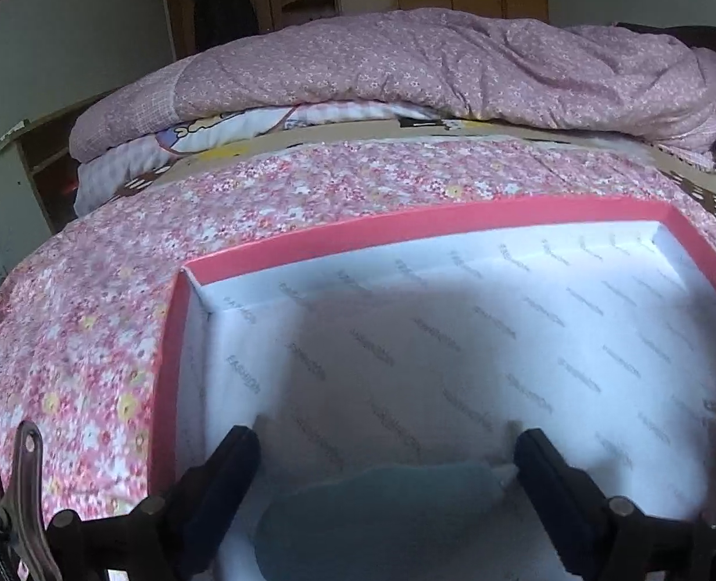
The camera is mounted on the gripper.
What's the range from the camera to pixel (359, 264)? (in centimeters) Looks like 16.3 cm.
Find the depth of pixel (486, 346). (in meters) Approximately 0.139 m.
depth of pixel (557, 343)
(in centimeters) Roughly 13.7 cm.
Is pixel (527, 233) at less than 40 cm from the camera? Yes
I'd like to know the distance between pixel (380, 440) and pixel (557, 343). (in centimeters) 8.8 cm
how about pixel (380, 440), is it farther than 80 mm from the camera Yes
